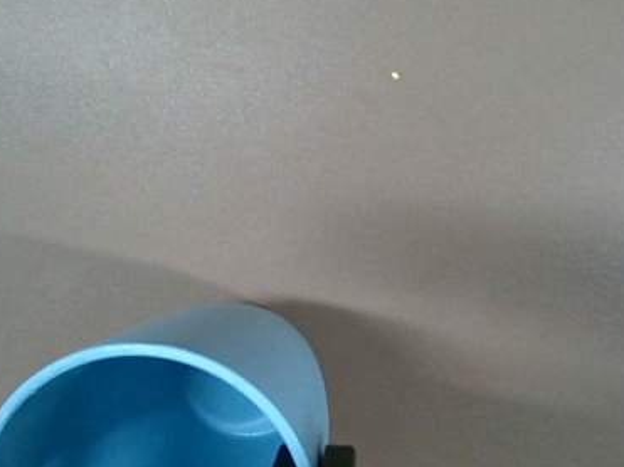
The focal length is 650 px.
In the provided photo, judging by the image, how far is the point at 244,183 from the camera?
9.55 inches

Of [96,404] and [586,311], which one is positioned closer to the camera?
[96,404]

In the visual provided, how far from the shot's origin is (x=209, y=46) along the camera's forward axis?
0.780 feet

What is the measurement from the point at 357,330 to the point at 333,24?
0.365 feet

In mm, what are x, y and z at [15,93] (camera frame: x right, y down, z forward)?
(-107, -51, 246)

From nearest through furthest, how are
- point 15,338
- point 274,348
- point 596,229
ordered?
point 274,348 → point 596,229 → point 15,338

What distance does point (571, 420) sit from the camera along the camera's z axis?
0.242 meters

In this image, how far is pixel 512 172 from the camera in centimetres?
23.4

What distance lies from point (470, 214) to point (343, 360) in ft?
0.239

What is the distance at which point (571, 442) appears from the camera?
24.3cm

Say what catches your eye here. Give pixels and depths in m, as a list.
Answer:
- light-blue cup (143,444): 0.207 m

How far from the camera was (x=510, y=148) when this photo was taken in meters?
0.233

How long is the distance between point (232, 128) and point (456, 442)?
147 millimetres

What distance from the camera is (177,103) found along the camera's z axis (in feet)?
0.792

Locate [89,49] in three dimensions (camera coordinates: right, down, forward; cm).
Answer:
(-7.9, -6.6, 24.2)

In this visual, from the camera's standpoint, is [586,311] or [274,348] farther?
[586,311]

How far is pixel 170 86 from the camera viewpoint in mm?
241

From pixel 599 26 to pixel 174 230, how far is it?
170mm
